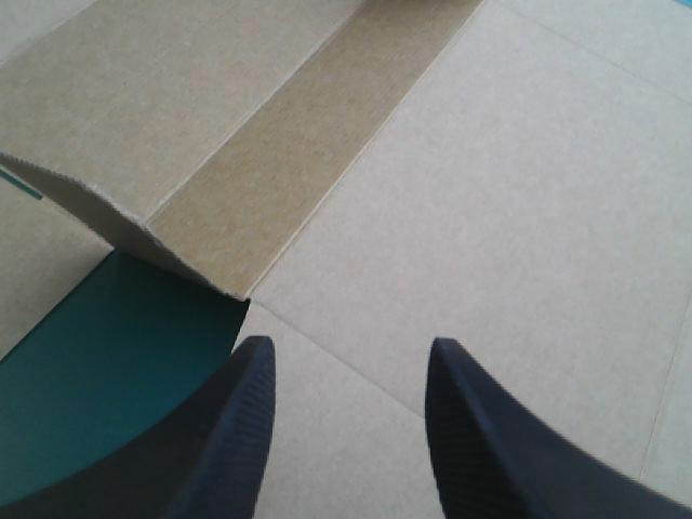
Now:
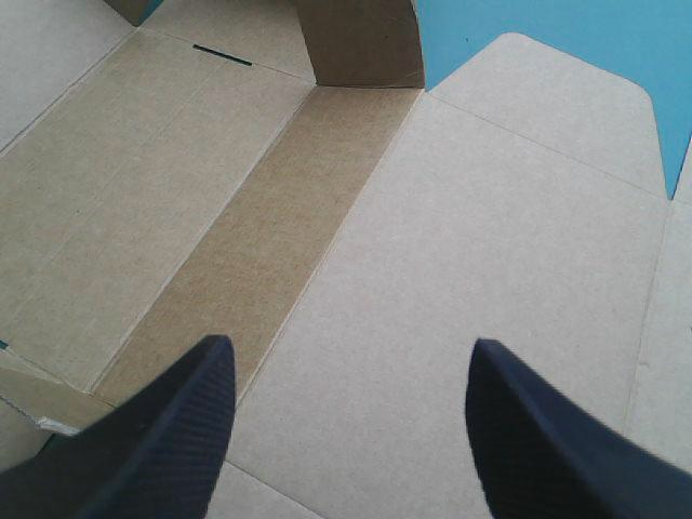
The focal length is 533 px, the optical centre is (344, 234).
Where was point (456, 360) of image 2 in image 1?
[509, 247]
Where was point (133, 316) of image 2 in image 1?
[174, 181]
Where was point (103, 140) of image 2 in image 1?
[154, 24]
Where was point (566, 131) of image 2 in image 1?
[635, 50]
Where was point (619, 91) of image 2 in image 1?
[691, 19]
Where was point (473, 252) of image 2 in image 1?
[531, 151]
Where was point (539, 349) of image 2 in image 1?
[598, 245]
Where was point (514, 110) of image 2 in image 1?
[581, 27]
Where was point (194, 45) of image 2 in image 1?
out of view
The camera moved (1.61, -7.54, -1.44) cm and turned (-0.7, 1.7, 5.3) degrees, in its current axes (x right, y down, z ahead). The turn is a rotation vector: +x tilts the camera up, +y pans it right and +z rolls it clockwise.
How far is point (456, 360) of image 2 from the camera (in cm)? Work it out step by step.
In image 1: (509, 247)
Lens distortion: small
With the camera's turn undone = (509, 247) rotated by (0.7, -1.7, -5.3) degrees = (492, 226)
Shift in y = 226 - 360 = -134 px
Pixels from centre = 226 - 234 = -8 px
Depth = (focal length * move down - pixels from centre * move ahead) / shift = (533 * (-7.54) - (-8) * (-1.44)) / (-134) = (-4018.82 - 11.52) / (-134) = -4030.34 / (-134) = 30.1 cm
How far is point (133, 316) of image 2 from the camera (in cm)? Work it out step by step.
In image 1: (174, 181)
Lens distortion: small
With the camera's turn undone = (174, 181) rotated by (0.7, -1.7, -5.3) degrees = (152, 191)
Shift in y = 191 - 316 = -125 px
Pixels from centre = 191 - 234 = -43 px
Depth = (focal length * move down - pixels from centre * move ahead) / shift = (533 * (-7.54) - (-43) * (-1.44)) / (-125) = (-4018.82 - 61.92) / (-125) = -4080.74 / (-125) = 32.6 cm
